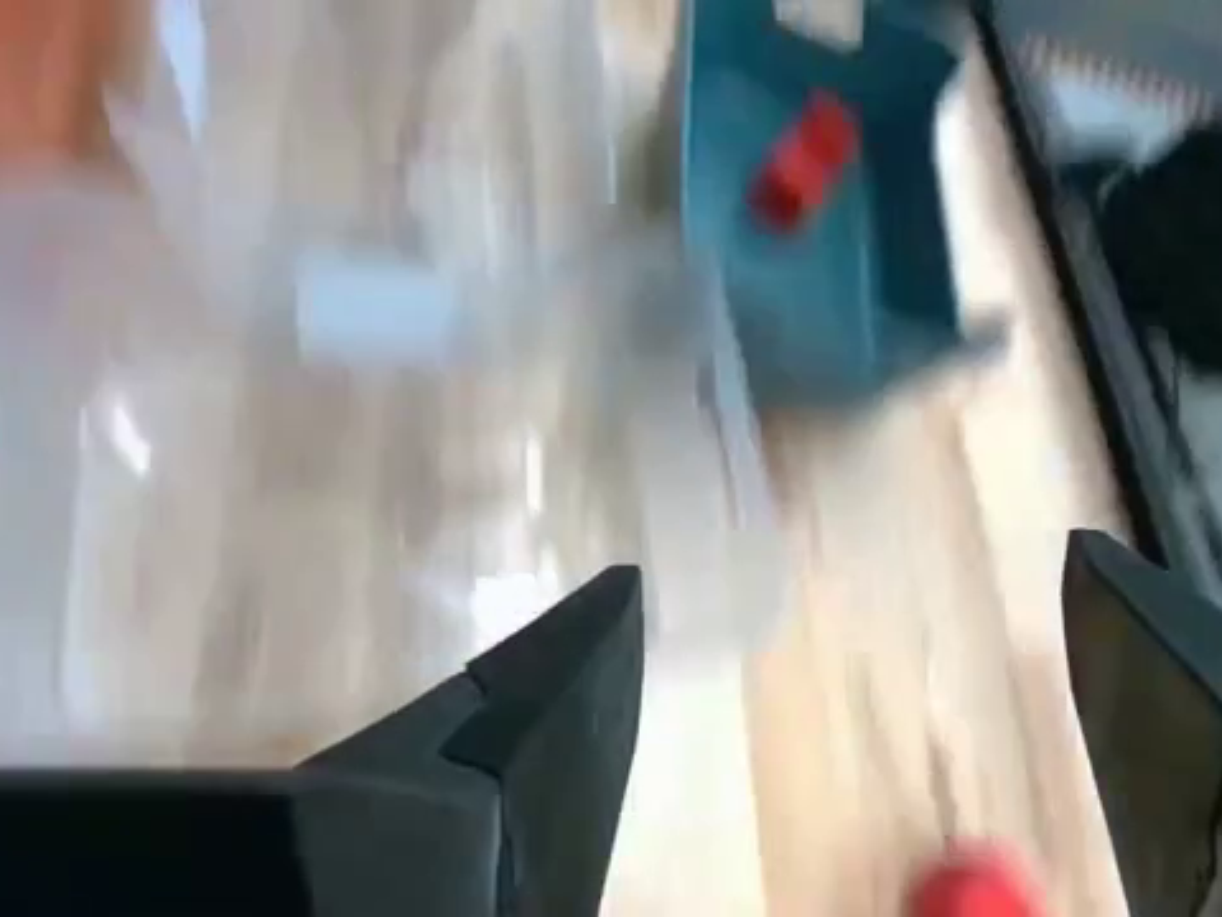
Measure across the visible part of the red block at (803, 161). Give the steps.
Physical span ~ 3.5 cm
Edge pixels: (778, 143), (835, 185)
Span in pixels = sqrt((835 - 778)**2 + (185 - 143)**2) = 71 px
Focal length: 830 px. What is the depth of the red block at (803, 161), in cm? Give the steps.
Depth = focal length * physical span / span in pixels = 830 * 3.5 / 71 = 40.9 cm
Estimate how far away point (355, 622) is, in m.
0.261
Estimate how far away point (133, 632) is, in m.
0.236
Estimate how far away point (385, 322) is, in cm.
27.7
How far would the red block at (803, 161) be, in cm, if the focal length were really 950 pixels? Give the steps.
Depth = focal length * physical span / span in pixels = 950 * 3.5 / 71 = 46.8 cm
